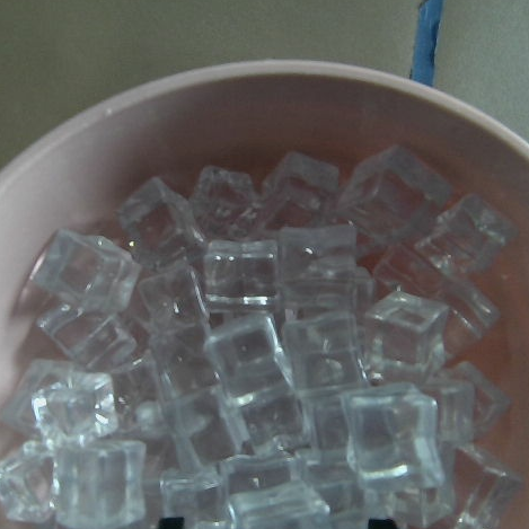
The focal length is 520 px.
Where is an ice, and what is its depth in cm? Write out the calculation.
Position in the image: (86, 270)
Opposite edges: (46, 250), (131, 293)
Apparent size = sqrt((131 - 46)^2 + (293 - 250)^2) = 95 px
True size ≈ 2.9 cm
Distance from the camera = focal length * true size / apparent size = 520 * 2.9 / 95 = 15.9 cm
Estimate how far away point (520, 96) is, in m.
0.228
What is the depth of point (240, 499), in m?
0.156
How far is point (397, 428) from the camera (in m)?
0.148
